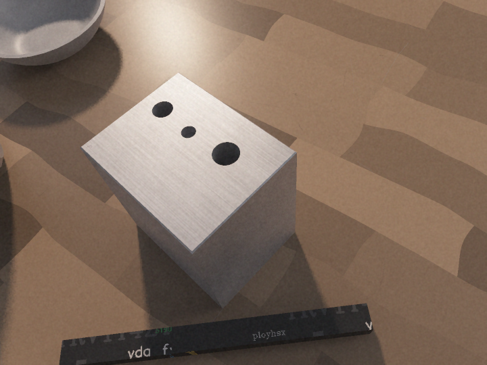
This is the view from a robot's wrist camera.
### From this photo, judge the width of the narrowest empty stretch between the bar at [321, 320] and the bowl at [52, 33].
0.169 m

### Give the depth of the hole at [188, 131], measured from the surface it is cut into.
0.004 m

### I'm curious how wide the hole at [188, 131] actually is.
0.006 m

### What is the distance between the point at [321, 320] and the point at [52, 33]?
0.264 m

